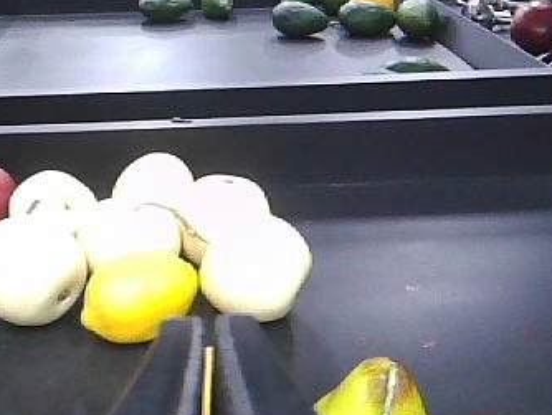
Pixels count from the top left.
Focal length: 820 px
| point 433,28 distance to camera (inches) | 53.5 |
| point 369,250 distance to camera (inches) | 29.1 |
| point 499,265 distance to camera (inches) | 28.2 |
| point 483,379 distance to camera (inches) | 22.7 |
| point 129,35 distance to camera (inches) | 55.5 |
